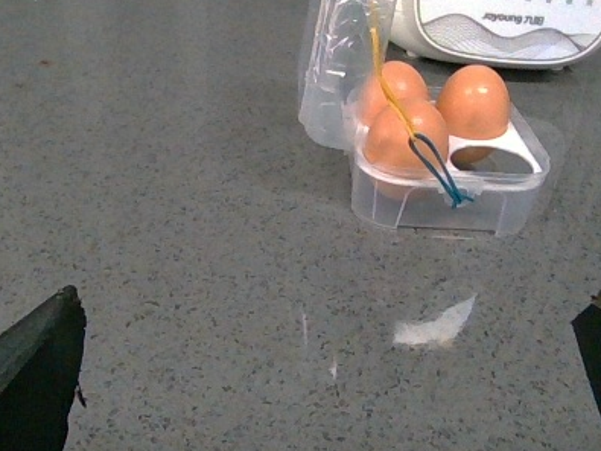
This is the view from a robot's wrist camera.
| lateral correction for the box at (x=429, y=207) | right |
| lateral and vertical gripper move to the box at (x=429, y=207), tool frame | right by 7 cm, then down by 10 cm |
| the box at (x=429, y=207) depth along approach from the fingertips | 18 cm |
